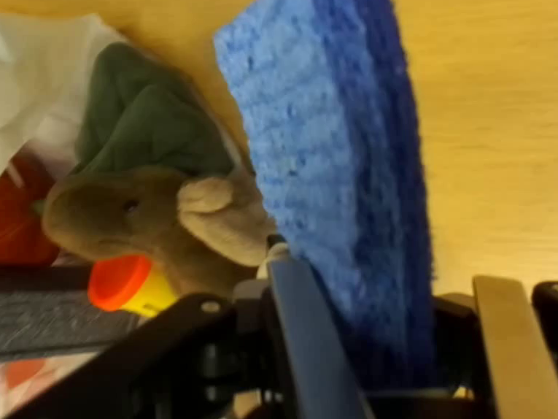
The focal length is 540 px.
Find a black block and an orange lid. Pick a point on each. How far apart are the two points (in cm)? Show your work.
Black block: at (21, 319), depth ≈ 29.5 cm
Orange lid: at (124, 285), depth ≈ 27.7 cm
Difference in the image plane ≈ 6.3 cm
Depth difference = 29.5 − 27.7 = 1.8 cm
Total distance = √(difference in the image plane² + depth difference²) = √(6.3² + 1.8²) = 6.6 cm
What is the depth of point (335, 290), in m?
0.104
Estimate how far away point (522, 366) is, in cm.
8.7
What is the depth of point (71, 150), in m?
0.319
